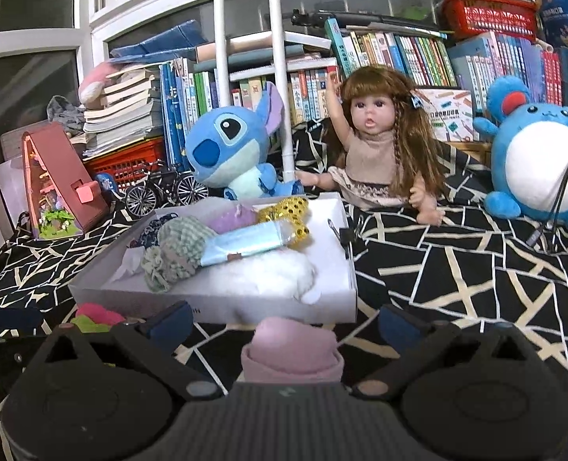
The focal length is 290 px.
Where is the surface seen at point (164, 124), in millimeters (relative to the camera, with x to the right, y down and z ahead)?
(-241, -213, 529)

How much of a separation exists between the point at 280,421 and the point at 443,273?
10.61 inches

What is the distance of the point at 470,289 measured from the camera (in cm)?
23.3

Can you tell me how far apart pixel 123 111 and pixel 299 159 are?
14.64 inches

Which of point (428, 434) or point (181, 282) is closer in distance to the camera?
point (428, 434)

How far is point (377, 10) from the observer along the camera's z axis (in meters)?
0.59

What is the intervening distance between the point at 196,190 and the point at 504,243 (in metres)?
0.51

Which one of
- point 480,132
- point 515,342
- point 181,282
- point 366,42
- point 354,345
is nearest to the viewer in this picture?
point 515,342

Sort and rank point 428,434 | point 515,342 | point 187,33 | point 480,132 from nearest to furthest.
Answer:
1. point 428,434
2. point 515,342
3. point 480,132
4. point 187,33

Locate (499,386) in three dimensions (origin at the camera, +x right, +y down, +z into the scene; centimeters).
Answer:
(4.8, 3.5, 4.6)

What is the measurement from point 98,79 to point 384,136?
62.2 cm

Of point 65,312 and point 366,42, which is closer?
point 65,312

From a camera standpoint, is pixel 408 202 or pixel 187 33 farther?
pixel 187 33

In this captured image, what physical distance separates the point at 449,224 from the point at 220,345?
323 mm

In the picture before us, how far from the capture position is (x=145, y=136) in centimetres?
50.1

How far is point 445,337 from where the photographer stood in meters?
0.07

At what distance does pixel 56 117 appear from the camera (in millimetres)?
571

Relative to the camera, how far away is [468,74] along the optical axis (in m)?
0.41

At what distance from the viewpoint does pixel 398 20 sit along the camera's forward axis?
44.1cm

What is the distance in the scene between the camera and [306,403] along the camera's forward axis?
0.167 feet

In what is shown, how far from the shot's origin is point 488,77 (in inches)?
15.27

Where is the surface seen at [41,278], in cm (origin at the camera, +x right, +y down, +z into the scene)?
(-38.3, 7.5, 34.1)

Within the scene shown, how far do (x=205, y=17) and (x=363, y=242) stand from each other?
73.6cm
